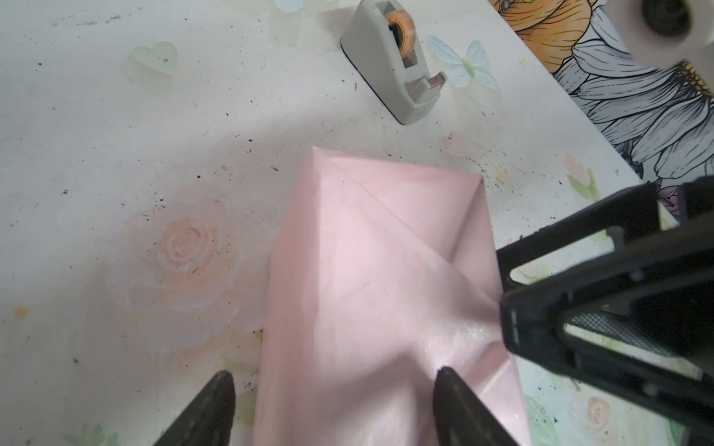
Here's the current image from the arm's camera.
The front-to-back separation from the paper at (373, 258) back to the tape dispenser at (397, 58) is 0.197 m.
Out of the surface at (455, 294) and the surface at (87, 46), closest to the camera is the surface at (455, 294).
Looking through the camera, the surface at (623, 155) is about 0.551 m away.
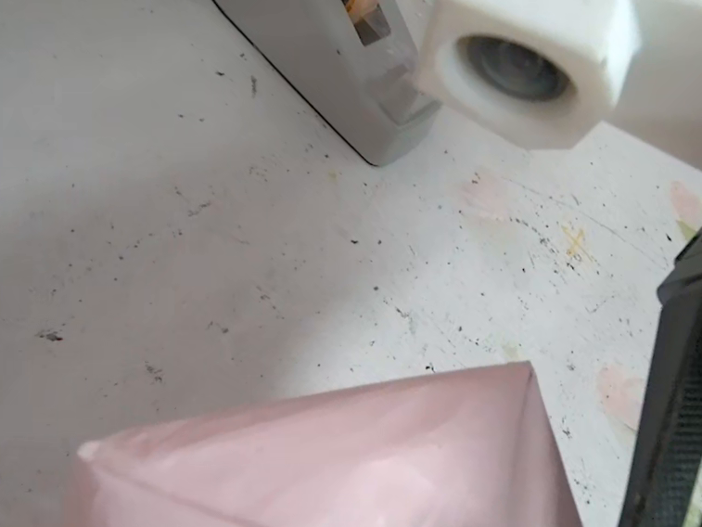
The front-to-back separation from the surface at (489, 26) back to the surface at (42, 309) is 0.138 m.
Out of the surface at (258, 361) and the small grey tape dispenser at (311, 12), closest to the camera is the surface at (258, 361).
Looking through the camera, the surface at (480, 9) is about 0.092 m away.
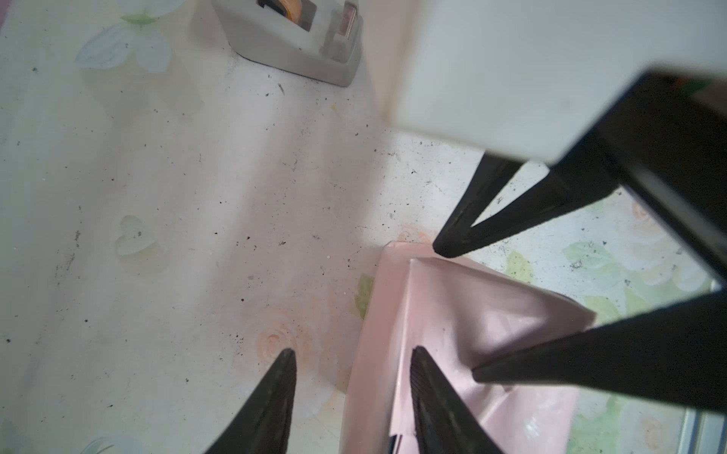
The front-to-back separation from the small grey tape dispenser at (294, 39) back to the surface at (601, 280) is 0.036 m.
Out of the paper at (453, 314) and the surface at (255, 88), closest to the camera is the paper at (453, 314).
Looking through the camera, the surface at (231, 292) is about 0.228 m away.
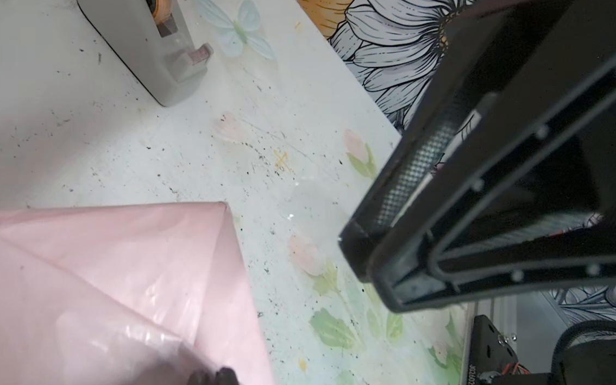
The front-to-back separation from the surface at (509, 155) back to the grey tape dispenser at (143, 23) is 0.159 m.
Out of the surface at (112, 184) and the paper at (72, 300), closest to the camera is the paper at (72, 300).
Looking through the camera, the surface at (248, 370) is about 0.104 m away.
